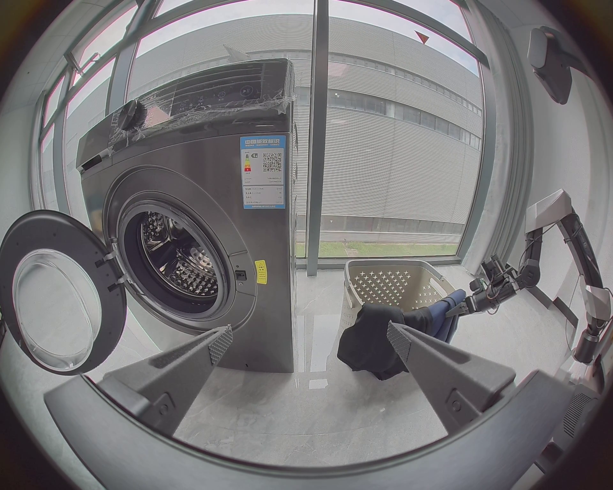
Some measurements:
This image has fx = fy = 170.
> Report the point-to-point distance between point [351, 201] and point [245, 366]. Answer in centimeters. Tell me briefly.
roughly 104.3 cm
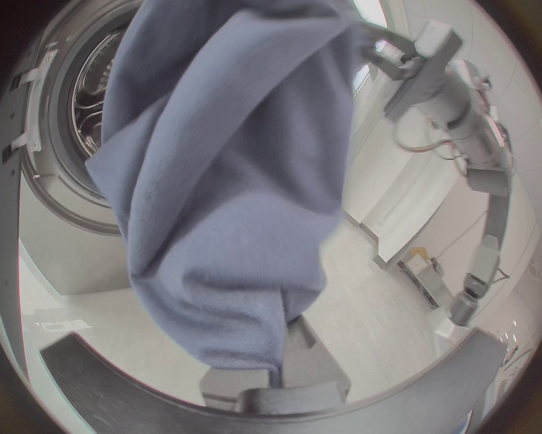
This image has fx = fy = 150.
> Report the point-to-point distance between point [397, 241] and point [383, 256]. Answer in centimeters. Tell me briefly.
roughly 22.5 cm
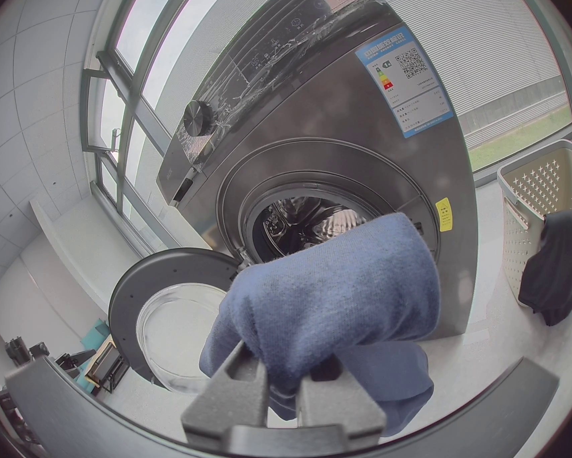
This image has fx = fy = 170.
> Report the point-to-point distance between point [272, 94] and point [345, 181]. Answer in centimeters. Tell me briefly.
roughly 15.1 cm
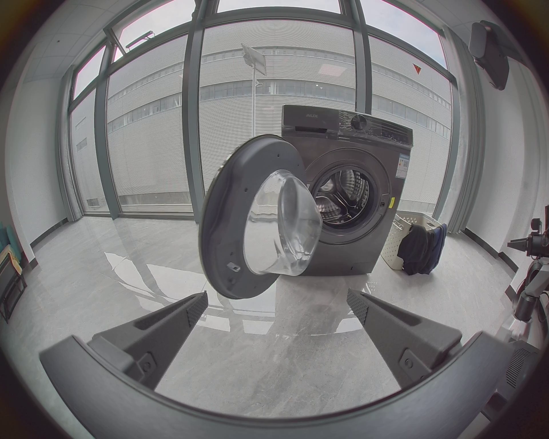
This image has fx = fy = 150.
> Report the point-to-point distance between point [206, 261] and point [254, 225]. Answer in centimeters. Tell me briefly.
roughly 11.5 cm
